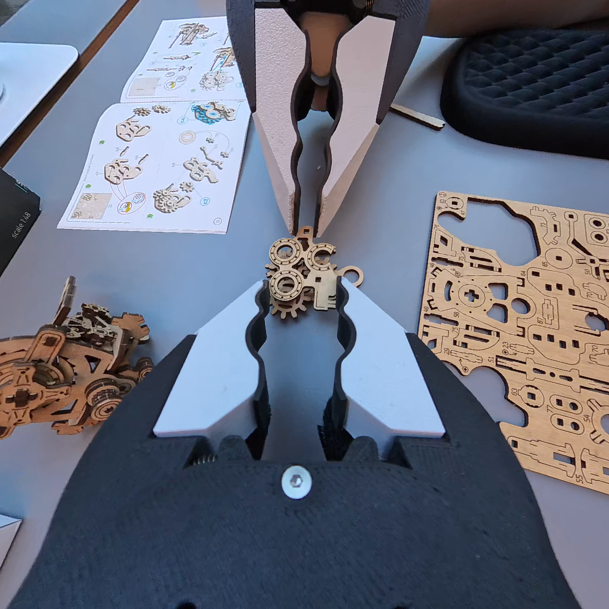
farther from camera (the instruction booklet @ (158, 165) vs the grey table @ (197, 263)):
The instruction booklet.
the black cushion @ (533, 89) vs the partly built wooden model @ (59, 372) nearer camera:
The partly built wooden model.
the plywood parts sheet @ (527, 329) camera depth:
5.8 in.
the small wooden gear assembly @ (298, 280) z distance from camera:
5.9 in.
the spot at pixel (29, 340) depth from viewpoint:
4.1 in.
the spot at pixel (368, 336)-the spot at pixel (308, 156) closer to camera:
The spot at pixel (368, 336).
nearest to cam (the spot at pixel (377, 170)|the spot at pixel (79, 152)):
The spot at pixel (377, 170).
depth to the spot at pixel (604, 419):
5.1 in.
